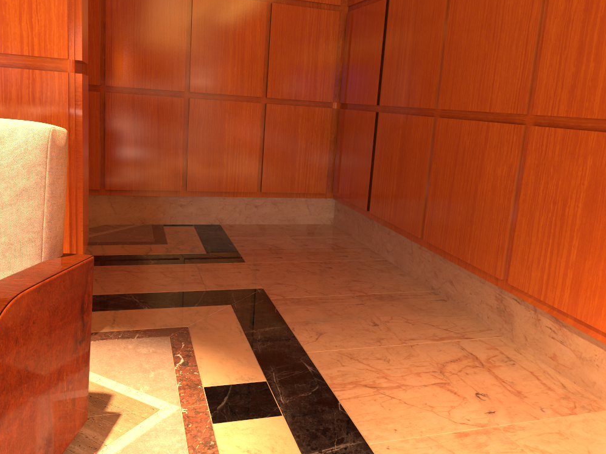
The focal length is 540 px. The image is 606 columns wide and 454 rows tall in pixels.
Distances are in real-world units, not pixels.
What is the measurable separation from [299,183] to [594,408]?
3047 millimetres

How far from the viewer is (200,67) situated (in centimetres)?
422

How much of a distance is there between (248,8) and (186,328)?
2778mm

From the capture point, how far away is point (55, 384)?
1.48 m

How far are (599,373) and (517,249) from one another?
62cm

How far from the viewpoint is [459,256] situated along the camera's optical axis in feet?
9.76

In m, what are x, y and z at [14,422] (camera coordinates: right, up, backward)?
(-0.67, -0.45, -1.28)

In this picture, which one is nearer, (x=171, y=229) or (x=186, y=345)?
(x=186, y=345)

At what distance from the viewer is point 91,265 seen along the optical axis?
165 cm

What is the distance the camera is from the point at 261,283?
3233 mm

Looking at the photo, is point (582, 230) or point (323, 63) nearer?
point (582, 230)

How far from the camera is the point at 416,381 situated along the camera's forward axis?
7.23ft

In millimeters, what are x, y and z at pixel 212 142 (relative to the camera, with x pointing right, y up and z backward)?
(-738, 691, -4397)

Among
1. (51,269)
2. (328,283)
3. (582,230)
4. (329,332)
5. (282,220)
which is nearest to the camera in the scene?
(51,269)

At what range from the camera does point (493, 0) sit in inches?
105

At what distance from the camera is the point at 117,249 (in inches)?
145

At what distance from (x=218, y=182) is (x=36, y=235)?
2.98 meters

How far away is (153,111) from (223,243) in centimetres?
119

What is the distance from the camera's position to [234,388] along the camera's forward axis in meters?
2.06

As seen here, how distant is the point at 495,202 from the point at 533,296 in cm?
50

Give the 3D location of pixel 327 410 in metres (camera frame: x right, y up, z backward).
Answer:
(0.09, -0.66, -1.96)

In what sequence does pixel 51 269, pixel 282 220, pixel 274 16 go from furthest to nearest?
1. pixel 282 220
2. pixel 274 16
3. pixel 51 269

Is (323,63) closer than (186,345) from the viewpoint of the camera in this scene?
No
